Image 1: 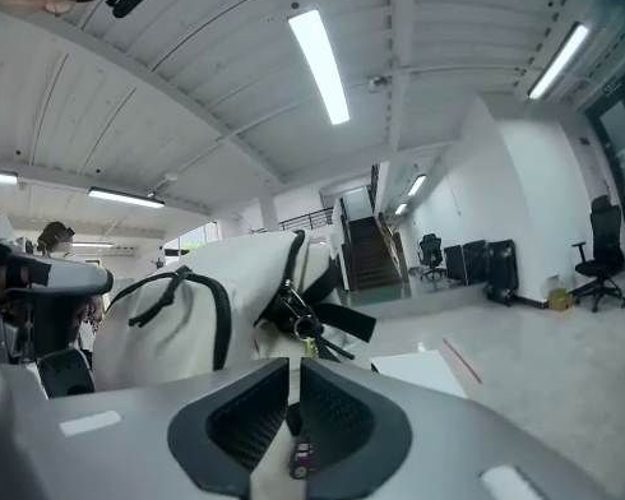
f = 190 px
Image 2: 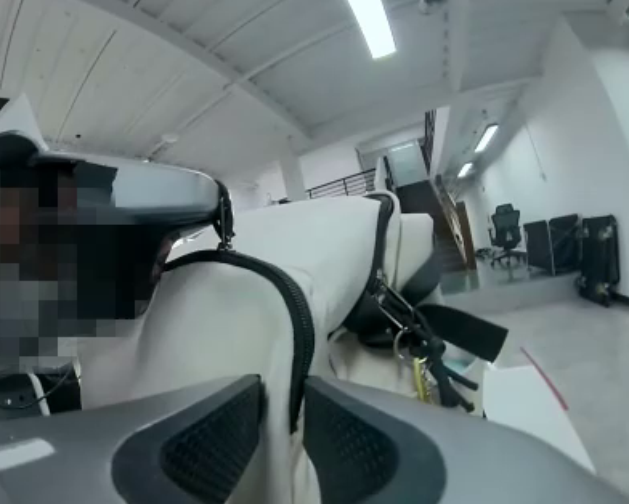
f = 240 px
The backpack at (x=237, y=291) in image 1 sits 0.15 m from the camera.
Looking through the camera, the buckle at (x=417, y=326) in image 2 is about 0.13 m away.
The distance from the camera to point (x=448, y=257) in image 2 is 4.63 m.
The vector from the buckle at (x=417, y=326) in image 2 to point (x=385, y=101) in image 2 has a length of 3.41 m.
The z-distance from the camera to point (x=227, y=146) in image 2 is 3.14 m.
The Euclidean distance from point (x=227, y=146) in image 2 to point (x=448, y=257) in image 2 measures 4.52 m.
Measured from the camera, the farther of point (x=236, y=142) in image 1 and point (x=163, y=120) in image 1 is point (x=236, y=142) in image 1.
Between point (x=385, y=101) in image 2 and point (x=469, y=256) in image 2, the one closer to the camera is point (x=385, y=101) in image 2.
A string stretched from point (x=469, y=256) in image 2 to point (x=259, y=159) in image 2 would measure 4.02 m.
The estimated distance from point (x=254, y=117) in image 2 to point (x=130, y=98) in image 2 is 1.40 m.
